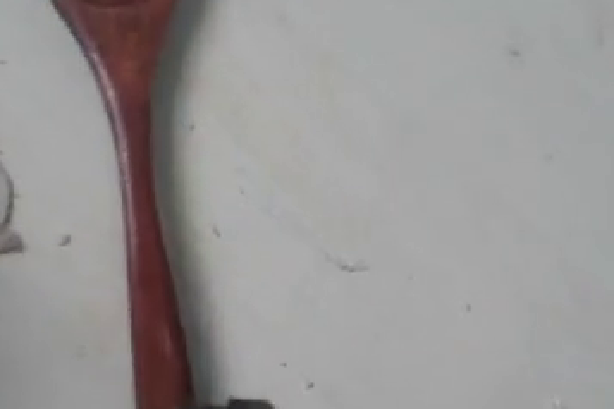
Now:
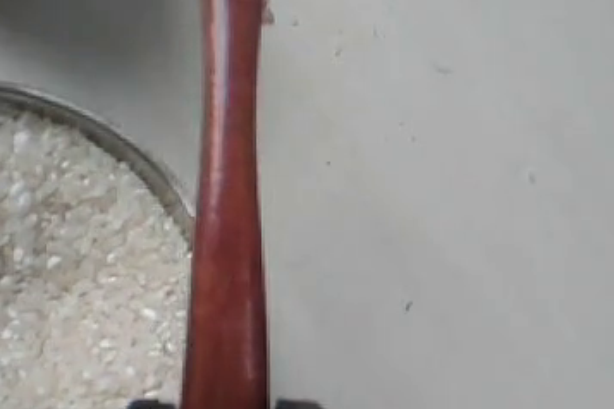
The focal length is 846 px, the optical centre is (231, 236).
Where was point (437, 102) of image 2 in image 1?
[352, 316]
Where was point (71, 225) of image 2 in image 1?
out of view
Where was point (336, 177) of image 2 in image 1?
out of view
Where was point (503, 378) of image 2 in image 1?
out of view
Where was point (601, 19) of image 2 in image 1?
out of view
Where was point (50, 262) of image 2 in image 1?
out of view
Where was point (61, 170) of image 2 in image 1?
out of view
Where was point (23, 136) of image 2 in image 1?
out of view
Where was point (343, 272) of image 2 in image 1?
out of view
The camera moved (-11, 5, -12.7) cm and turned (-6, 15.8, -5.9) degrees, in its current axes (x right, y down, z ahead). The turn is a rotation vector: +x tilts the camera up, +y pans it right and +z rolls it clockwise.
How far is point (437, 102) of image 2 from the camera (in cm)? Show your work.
Match in image 1: (352, 316)
Lens distortion: small
Corrected for the turn = (352, 316) rotated by (6, -15.8, 5.9) degrees = (113, 227)
Disparity in x = 113 - 437 = -324 px
Pixels from centre = 113 - 231 = -118 px
Depth = (focal length * move right - pixels from centre * move ahead) / disparity = (846 * (-11) - (-118) * (-12.7)) / (-324) = (-9306 - 1498.6) / (-324) = -10804.6 / (-324) = 33.3 cm
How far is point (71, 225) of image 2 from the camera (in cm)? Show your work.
Match in image 1: out of view, so can't triangulate
Depth by eye ~ 21.1 cm
